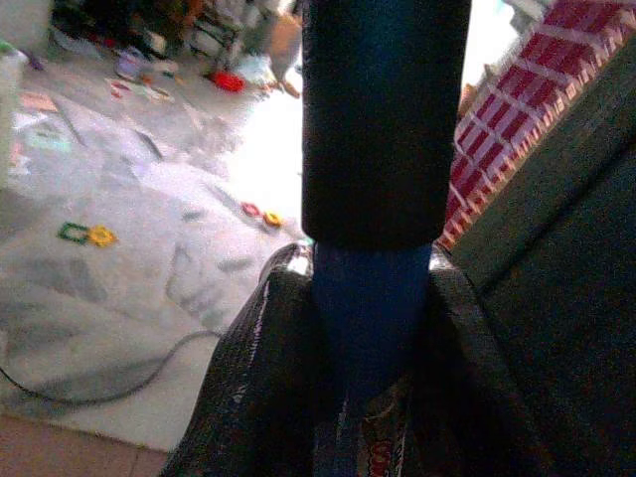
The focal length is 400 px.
Prompt: Camera distance of the blue handle seen at (x=373, y=308), in inches? Tell me briefly.
Response: Somewhere near 2.5 in.

Prompt: I need to know which is nearer the camera, point (x=82, y=405) or point (x=561, y=42). Tell me briefly.
Response: The closer one is point (x=561, y=42).

Prompt: Checking: how far is point (x=498, y=161) from my camera right now, in inches? Tell me briefly.
Response: Around 23.8 in.

Prompt: Quick one: depth of point (x=598, y=122), in inches? Tell me briefly.
Response: Close to 20.1 in.

Prompt: So how far is point (x=561, y=42) from the blue handle seen at (x=373, y=308), in inches? Tell me briefly.
Response: It's about 27.0 in.

Prompt: Need depth of point (x=118, y=397) from the camera. Measure in inches. Tell me briefly.
Response: 36.2 in.

Prompt: From this vantage point, how far off is point (x=391, y=268), in inches? Tell me briefly.
Response: Looks like 2.4 in.

Prompt: Would you say point (x=439, y=301) sits under 1 in away from the camera?
Response: No

